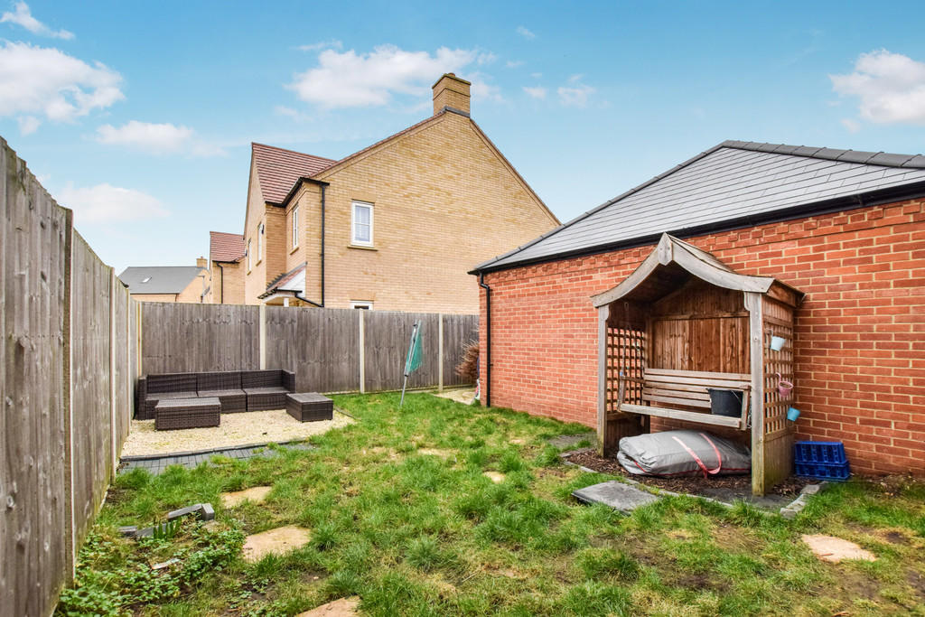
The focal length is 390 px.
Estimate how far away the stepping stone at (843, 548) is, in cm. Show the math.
Edges: (804, 544), (876, 558)
Actual size ≈ 43.3 cm
Size in pixels = √((876 - 804)² + (558 - 544)²) = 73 px
Distance = focal length · actual size / size in pixels = 390 · 43.3 / 73 = 231.3 cm
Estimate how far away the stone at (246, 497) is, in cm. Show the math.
Edges: (220, 500), (270, 491)
Actual size ≈ 39.0 cm
Size in pixels = √((270 - 220)² + (500 - 491)²) = 51 px
Distance = focal length · actual size / size in pixels = 390 · 39.0 / 51 = 298.2 cm
